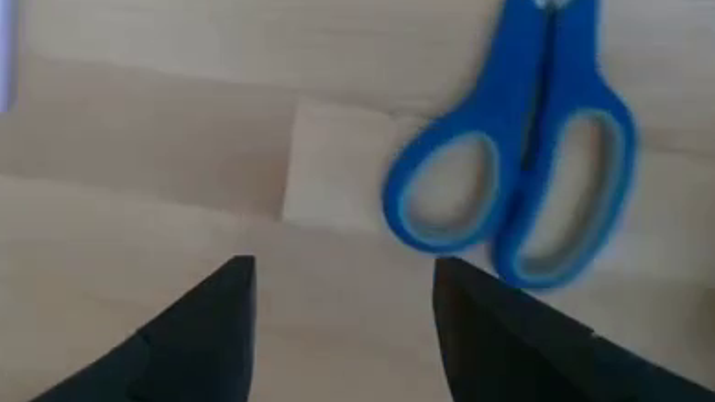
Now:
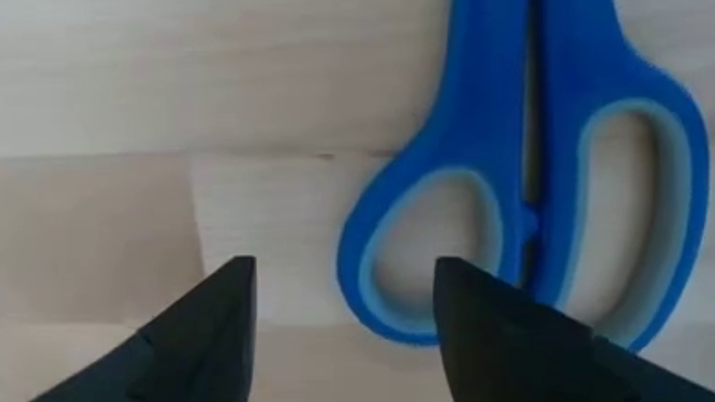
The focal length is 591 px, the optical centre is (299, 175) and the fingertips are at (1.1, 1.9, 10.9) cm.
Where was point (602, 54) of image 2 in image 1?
[583, 78]
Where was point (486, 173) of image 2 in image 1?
[496, 141]
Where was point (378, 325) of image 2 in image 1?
[407, 236]
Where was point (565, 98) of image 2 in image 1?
[556, 102]
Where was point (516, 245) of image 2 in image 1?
[505, 195]
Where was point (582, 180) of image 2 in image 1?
[555, 156]
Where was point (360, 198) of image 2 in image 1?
[410, 145]
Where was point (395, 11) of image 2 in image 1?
[458, 25]
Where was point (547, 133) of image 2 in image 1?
[540, 122]
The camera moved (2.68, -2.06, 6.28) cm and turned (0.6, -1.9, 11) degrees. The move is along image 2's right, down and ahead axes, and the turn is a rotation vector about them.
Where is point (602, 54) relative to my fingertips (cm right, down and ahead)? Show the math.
Match in image 1: (583, 78)
Lens distortion: small
Without the rotation = (583, 78) rotated by (-0.6, 1.9, -11) degrees = (583, 28)
Disparity in y = 28 - 54 = -26 px
Pixels from centre = 28 - 175 = -147 px
Depth = (focal length * move down - pixels from centre * move ahead) / disparity = (591 * (-2.06) - (-147) * 6.28) / (-26) = (-1217.46 - (-923.16)) / (-26) = -294.3 / (-26) = 11.3 cm
Right of the camera = (x - centre x) * depth / focal length = (602 - 299) * 11.3 / 591 = 5.8 cm
Down from the camera = (y - centre y) * depth / focal length = (54 - 175) * 11.3 / 591 = -2.3 cm
From the fingertips = (right, down, depth) - fingertips = (5.8, -2.3, 11.3) - (1.1, 1.9, 10.9) = (4.7, -4.2, 0.4) cm
Between the fingers? no
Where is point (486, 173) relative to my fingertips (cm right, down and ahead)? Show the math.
Match in image 1: (496, 141)
Lens distortion: small
Without the rotation = (496, 141) rotated by (-0.6, 1.9, -11) degrees = (508, 108)
Disparity in y = 108 - 173 = -65 px
Pixels from centre = 108 - 175 = -67 px
Depth = (focal length * move down - pixels from centre * move ahead) / disparity = (591 * (-2.06) - (-67) * 6.28) / (-65) = (-1217.46 - (-420.76)) / (-65) = -796.7 / (-65) = 12.3 cm
Right of the camera = (x - centre x) * depth / focal length = (486 - 299) * 12.3 / 591 = 3.9 cm
Down from the camera = (y - centre y) * depth / focal length = (173 - 175) * 12.3 / 591 = 0.0 cm
From the fingertips = (right, down, depth) - fingertips = (3.9, 0.0, 12.3) - (1.1, 1.9, 10.9) = (2.8, -1.9, 1.4) cm
Between the fingers? no
